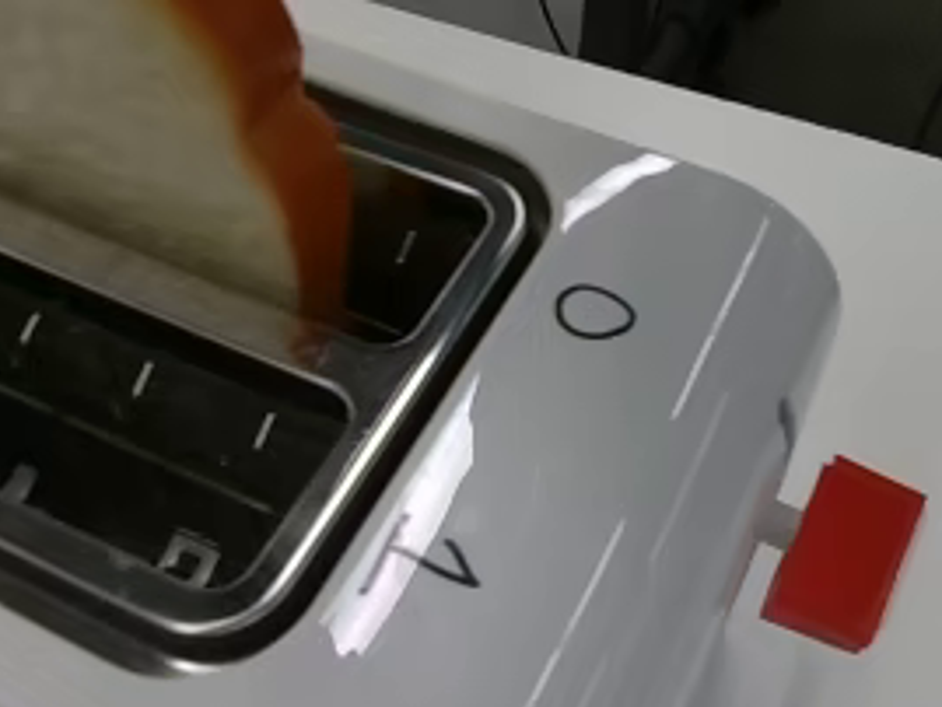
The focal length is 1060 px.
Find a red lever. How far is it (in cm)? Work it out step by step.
Position in the image: (835, 579)
Edges: (813, 634), (877, 474)
Size in the image = √((877 − 813)² + (634 − 474)²) = 172 px
Actual size ≈ 3.3 cm
Depth = focal length × actual size / size in the image = 1060 × 3.3 / 172 = 20.3 cm
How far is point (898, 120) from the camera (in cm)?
149.9
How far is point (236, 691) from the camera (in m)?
0.14
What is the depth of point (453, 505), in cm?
15.3
